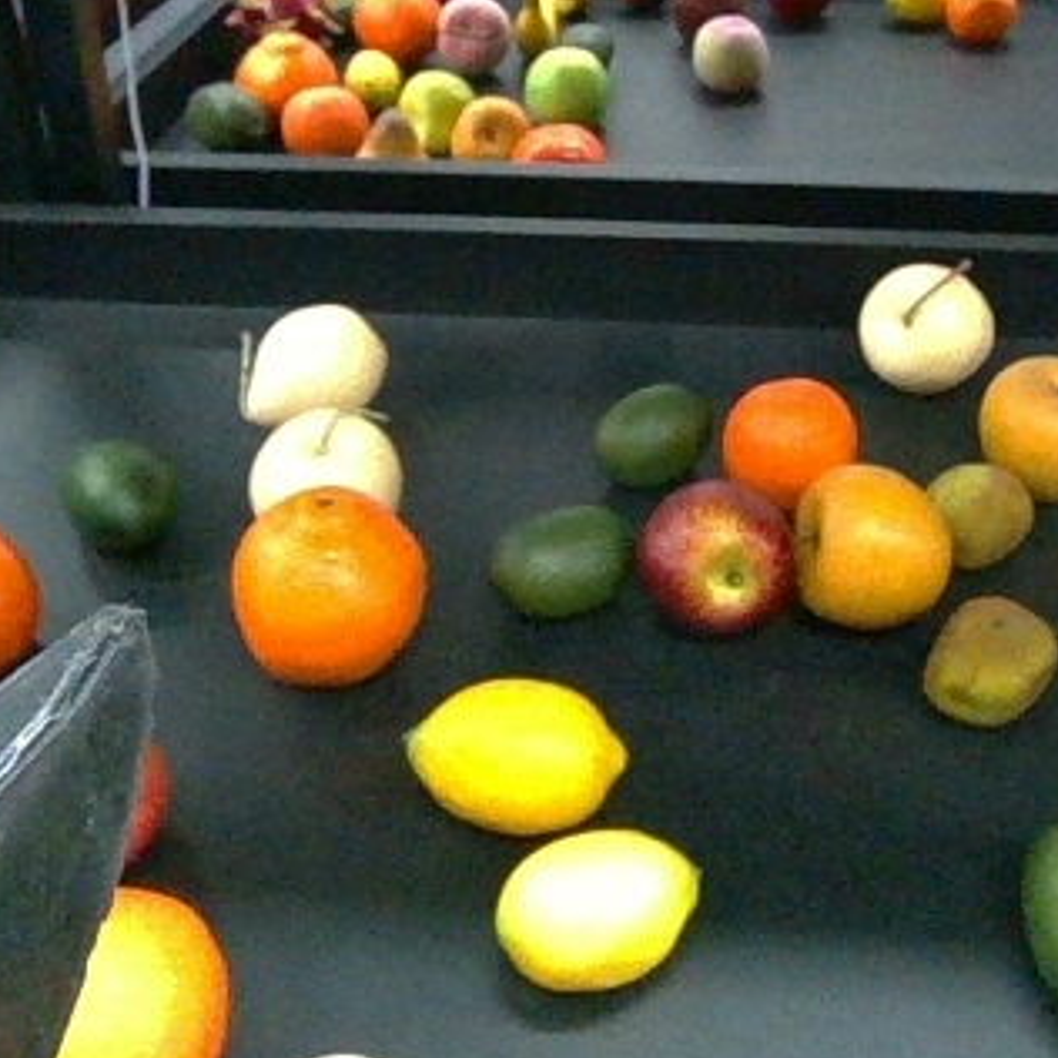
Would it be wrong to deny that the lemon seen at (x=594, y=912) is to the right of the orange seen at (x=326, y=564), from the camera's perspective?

yes

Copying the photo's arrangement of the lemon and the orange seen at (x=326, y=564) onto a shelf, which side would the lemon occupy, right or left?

right

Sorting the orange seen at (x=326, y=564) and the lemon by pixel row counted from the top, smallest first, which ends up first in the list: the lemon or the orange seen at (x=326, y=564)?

the orange

